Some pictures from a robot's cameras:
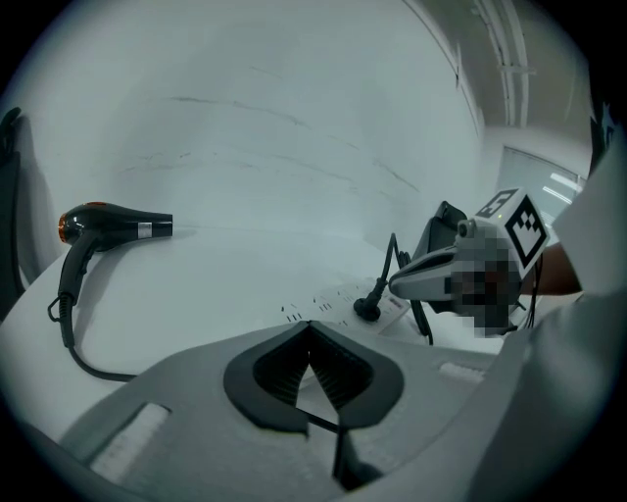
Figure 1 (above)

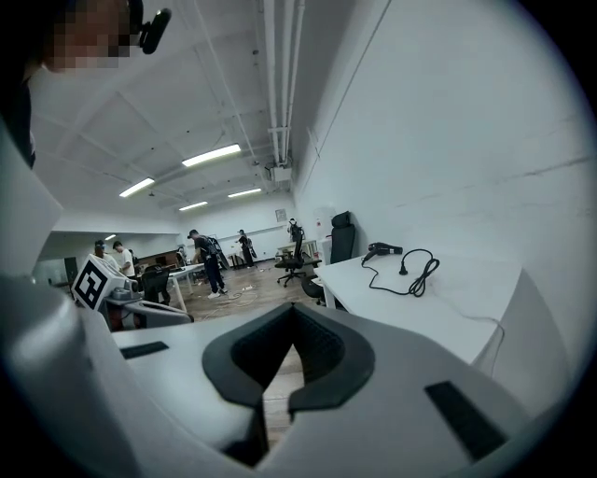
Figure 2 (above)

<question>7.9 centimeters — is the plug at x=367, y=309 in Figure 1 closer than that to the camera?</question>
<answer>no</answer>
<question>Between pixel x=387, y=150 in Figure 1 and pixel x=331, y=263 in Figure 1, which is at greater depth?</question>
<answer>pixel x=387, y=150 in Figure 1</answer>
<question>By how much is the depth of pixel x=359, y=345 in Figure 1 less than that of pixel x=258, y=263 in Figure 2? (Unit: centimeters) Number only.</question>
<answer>504.4</answer>
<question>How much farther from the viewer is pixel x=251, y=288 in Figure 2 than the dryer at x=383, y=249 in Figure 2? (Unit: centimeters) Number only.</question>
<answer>220.8</answer>
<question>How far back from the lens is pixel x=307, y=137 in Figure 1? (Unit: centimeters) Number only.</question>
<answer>34.4</answer>
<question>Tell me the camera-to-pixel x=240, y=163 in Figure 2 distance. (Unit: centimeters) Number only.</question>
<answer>377.0</answer>
